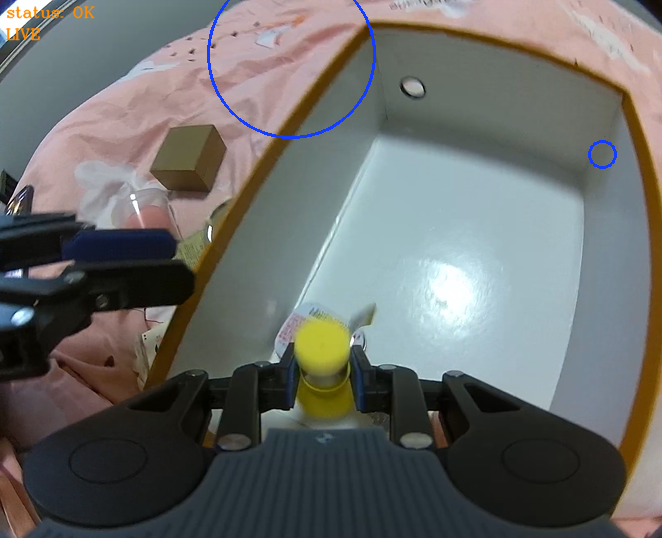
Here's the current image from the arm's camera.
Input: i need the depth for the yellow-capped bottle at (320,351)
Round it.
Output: About 0.11m.
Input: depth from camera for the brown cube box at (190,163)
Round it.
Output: About 0.26m.
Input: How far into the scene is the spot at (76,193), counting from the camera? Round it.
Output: About 0.25m.
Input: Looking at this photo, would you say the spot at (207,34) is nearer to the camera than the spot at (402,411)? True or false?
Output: False.
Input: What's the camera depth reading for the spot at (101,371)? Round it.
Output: About 0.21m.
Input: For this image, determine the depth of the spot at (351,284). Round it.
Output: About 0.24m.
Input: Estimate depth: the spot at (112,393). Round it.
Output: About 0.21m.
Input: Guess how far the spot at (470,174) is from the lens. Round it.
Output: About 0.24m.
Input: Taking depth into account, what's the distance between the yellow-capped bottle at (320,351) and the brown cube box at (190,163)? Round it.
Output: About 0.24m.
